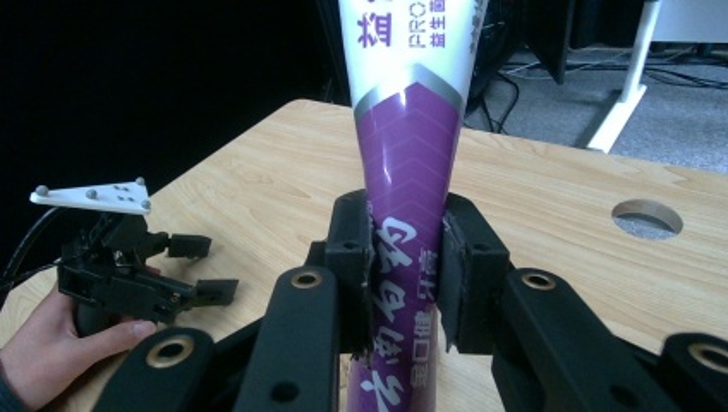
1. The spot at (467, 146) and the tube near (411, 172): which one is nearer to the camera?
tube near (411, 172)
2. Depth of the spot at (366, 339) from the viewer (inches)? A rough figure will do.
3
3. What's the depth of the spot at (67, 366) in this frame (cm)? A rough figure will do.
29
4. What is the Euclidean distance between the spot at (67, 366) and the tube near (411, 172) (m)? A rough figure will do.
0.34
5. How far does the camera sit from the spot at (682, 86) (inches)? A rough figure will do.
55
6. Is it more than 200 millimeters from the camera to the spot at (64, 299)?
yes
